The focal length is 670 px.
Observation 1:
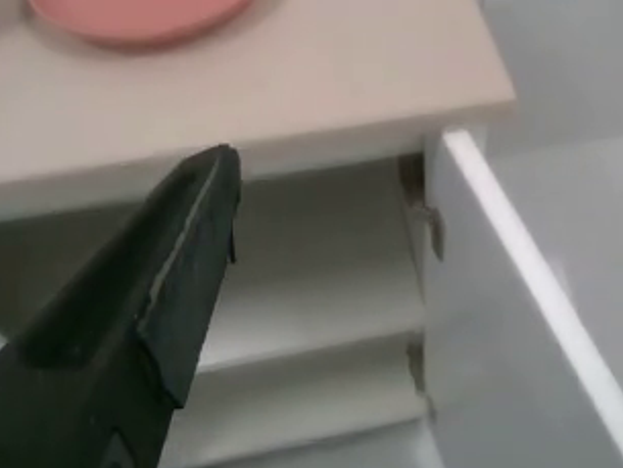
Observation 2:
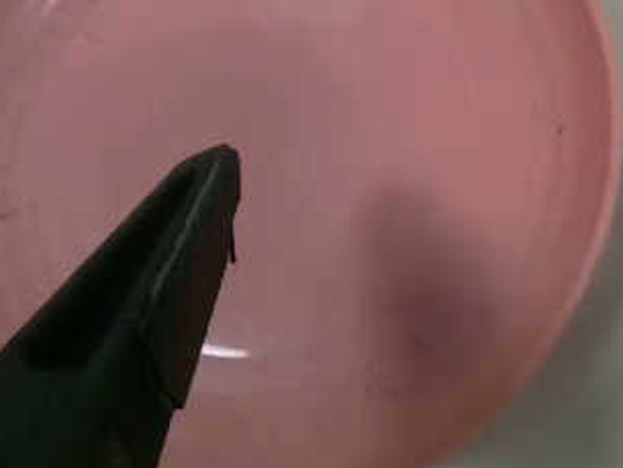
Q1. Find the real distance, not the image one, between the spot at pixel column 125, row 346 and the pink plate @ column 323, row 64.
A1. 5.2 inches

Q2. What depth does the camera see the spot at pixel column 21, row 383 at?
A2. 3.2 inches

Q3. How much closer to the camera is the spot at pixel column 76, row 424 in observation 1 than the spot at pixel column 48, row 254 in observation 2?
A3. 5.1 inches

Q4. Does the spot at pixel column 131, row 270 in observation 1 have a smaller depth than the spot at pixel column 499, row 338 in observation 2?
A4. yes

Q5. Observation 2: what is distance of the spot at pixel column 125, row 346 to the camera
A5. 3.4 inches

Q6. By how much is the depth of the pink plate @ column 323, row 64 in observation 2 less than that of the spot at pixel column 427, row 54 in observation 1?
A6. 9.9 inches

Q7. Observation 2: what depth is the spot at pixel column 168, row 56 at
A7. 8.4 inches

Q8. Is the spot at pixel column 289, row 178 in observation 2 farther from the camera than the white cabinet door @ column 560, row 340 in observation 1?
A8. no

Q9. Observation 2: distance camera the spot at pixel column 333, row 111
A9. 7.7 inches

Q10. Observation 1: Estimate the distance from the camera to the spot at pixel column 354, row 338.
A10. 29.7 inches

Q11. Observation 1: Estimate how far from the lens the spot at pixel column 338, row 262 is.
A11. 31.1 inches

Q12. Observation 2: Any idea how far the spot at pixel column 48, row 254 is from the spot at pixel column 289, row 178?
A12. 2.8 inches

